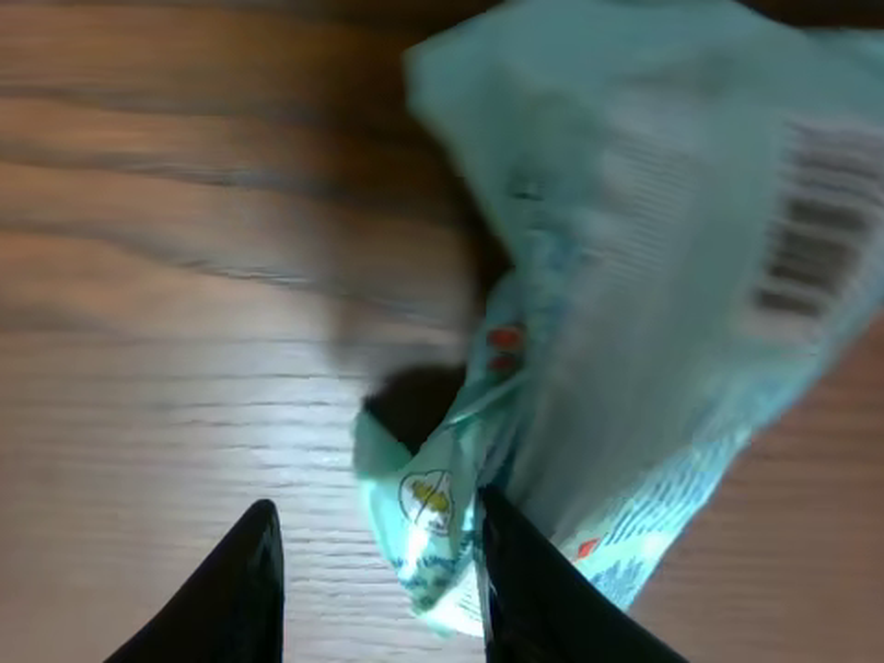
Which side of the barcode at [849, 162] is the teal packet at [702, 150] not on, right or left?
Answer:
Right
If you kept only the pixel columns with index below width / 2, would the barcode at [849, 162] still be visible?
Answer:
No
